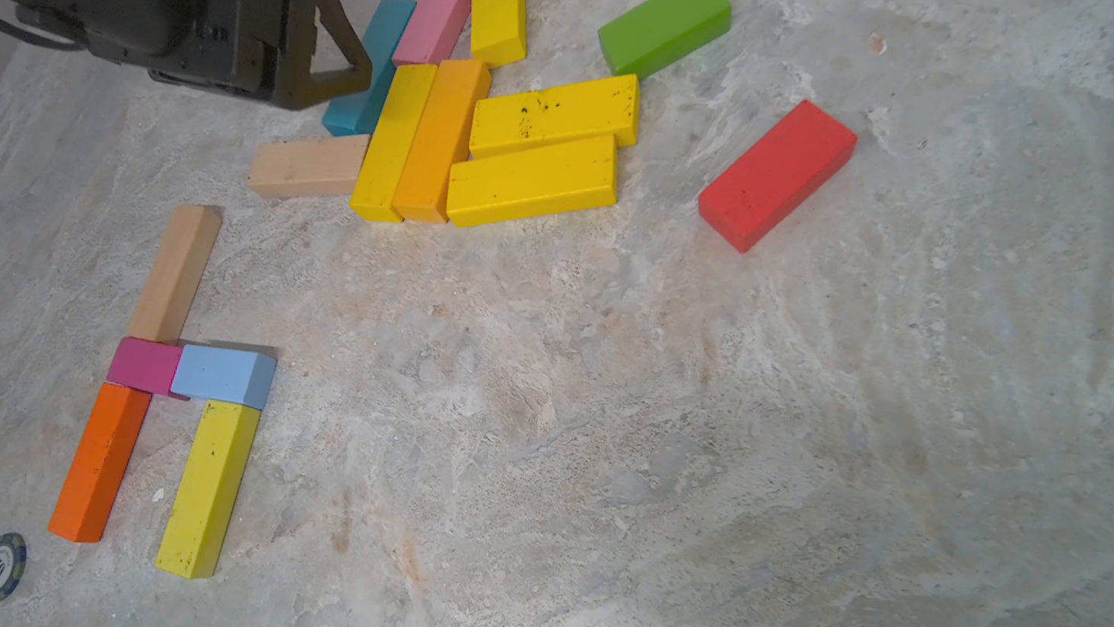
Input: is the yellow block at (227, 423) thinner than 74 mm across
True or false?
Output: True
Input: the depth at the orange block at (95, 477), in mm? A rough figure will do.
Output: 313 mm
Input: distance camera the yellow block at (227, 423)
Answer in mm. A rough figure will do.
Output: 290 mm
